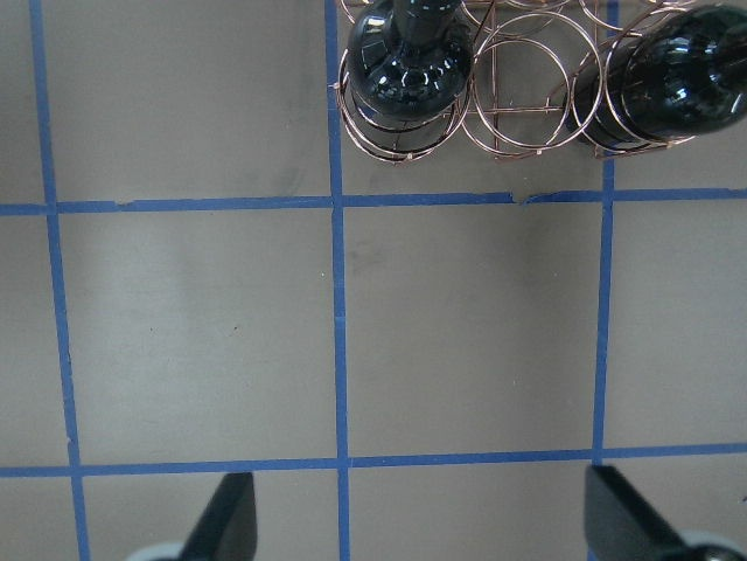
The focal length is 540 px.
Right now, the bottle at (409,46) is 20.1 cm from the gripper tips.
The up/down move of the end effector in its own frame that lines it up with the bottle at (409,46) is 16.3 cm up.
